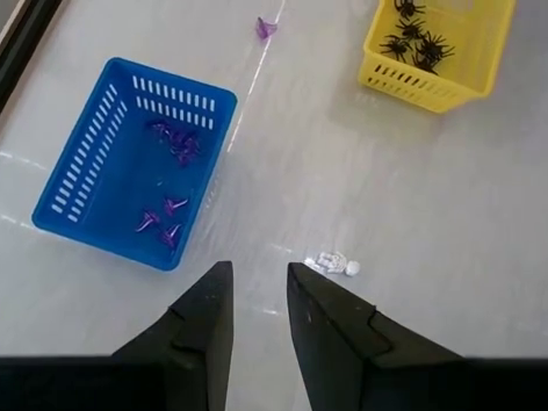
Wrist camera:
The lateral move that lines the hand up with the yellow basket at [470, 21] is 24.3 centimeters right.
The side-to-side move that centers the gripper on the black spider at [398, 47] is 16.6 centimeters right.
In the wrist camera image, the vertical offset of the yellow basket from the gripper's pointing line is 11.1 centimeters up.
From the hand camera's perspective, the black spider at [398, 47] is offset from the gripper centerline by 8.5 centimeters up.
